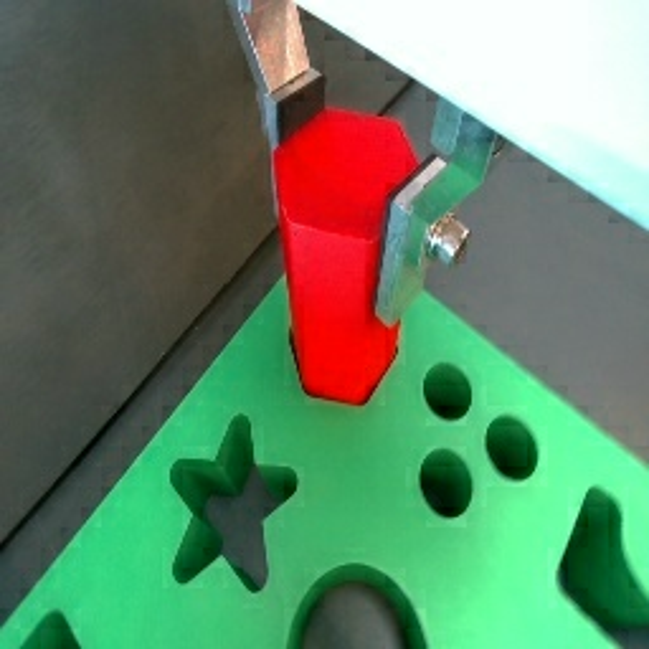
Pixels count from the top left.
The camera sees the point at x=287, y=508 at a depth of 6.7 inches.
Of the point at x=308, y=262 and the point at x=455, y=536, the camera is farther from the point at x=455, y=536.
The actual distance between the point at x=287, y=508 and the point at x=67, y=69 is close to 7.9 inches.
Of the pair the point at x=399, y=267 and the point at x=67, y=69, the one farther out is the point at x=67, y=69.
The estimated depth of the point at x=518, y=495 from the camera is 6.5 inches.
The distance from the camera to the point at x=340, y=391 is 7.0 inches.
